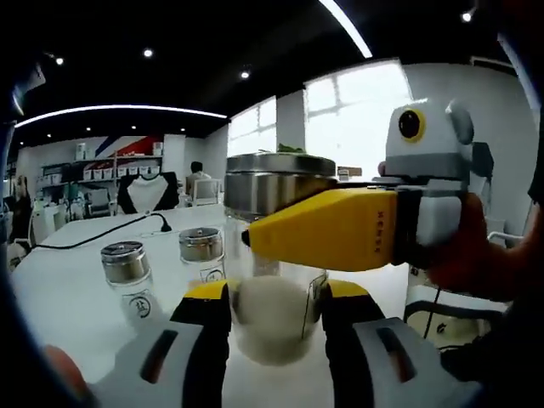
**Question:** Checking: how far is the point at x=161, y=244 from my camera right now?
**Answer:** Close to 35.8 centimetres.

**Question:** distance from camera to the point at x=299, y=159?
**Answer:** Somewhere near 6.8 centimetres.

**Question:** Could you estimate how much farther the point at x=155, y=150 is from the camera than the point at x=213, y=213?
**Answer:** 300.4 centimetres farther.

